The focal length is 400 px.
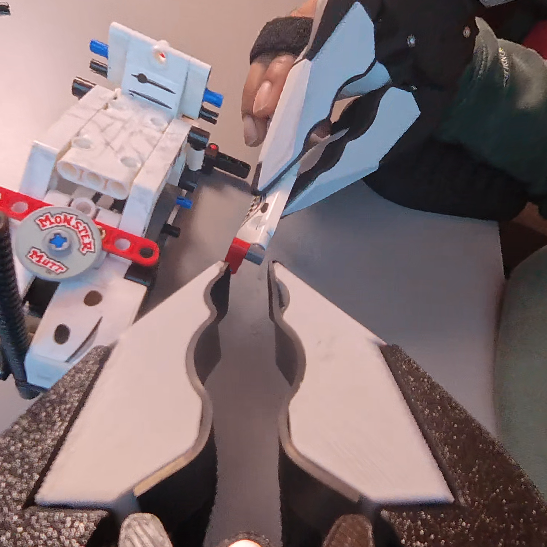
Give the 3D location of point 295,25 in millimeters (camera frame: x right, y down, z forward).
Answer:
(10, -122, 217)

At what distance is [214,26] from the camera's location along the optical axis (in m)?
0.393

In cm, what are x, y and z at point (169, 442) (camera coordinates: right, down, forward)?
(-1.9, 3.1, 6.9)

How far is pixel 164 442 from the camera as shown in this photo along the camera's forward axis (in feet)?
0.227

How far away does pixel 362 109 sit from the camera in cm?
22.9

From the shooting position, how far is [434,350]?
262 mm

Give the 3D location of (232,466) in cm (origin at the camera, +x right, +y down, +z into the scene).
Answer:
(-1.9, 9.0, 17.5)

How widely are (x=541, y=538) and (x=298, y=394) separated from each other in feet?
0.145

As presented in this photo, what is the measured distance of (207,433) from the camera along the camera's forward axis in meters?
0.072

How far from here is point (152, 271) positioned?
0.442 feet

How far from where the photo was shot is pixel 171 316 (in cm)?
10.4

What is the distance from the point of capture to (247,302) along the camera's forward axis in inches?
9.11

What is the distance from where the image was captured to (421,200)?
1.109 ft
